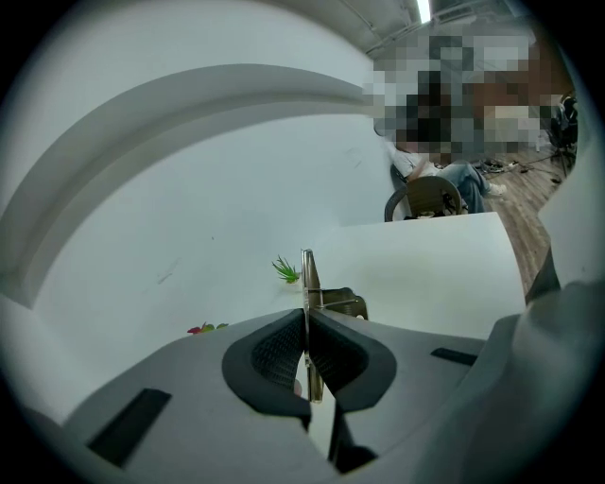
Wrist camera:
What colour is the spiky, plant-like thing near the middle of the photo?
The spiky, plant-like thing is green.
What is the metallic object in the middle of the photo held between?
The gripper's two black jaws
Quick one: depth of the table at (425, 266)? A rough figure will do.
approximately 261 mm
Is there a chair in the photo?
Yes, there is a chair near the far edge of the white table.
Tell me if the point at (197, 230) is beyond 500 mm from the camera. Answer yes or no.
no
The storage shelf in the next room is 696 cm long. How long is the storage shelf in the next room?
696 cm
